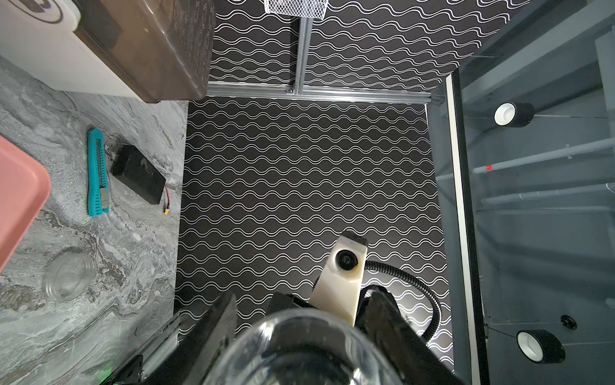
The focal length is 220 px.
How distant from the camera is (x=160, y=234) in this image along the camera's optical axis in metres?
0.592

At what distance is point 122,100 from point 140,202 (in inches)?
8.36

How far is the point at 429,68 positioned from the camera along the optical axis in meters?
0.751

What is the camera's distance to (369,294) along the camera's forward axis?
8.7 cm

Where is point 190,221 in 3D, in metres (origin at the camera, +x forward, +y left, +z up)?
(0.744, 0.388, -0.125)

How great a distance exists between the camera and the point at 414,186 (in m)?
0.818

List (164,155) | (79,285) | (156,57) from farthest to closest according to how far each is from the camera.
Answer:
(164,155)
(79,285)
(156,57)

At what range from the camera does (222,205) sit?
30.03 inches

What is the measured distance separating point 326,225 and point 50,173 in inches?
26.39

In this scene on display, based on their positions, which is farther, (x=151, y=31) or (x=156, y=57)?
(x=156, y=57)

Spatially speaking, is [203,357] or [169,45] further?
[169,45]

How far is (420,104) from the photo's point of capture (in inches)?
35.52

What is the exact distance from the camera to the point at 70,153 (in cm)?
33.8

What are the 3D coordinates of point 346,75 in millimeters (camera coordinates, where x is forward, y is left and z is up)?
(777, -157, 360)

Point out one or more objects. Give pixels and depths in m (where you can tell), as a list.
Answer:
- teal knife (98, 173): 0.377 m
- jar (306, 350)

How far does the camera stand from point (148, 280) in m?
0.544

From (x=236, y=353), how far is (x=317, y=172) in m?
0.744

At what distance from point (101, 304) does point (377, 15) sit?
2.810 ft
